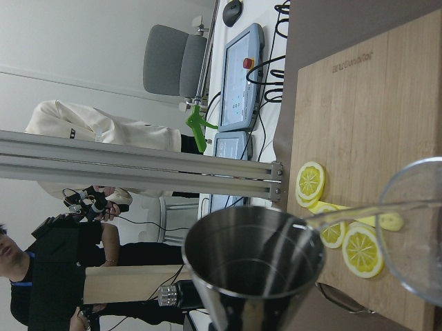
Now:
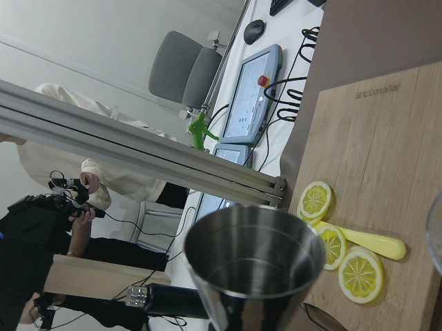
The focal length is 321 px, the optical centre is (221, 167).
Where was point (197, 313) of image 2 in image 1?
hidden
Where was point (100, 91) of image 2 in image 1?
[98, 100]
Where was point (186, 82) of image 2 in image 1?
[179, 73]
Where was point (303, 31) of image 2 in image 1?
[276, 7]
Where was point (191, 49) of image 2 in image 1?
[178, 39]
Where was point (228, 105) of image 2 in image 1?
[221, 93]
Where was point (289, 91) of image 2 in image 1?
[272, 71]
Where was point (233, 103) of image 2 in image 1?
[224, 89]
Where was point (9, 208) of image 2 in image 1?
[33, 234]
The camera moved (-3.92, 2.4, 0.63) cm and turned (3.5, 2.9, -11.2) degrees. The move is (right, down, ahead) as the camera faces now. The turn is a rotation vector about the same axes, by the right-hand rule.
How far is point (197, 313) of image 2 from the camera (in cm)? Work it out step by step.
Match in image 1: hidden, so can't triangulate
Estimated depth ≈ 82.7 cm
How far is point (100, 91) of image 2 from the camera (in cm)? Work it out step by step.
Match in image 1: (98, 100)
Lens distortion: small
With the camera's turn undone = (98, 100) rotated by (-3.5, -2.9, 11.2) degrees = (95, 95)
Shift in x = 95 - 100 = -5 px, too small to triangulate
Estimated depth ≈ 228.1 cm
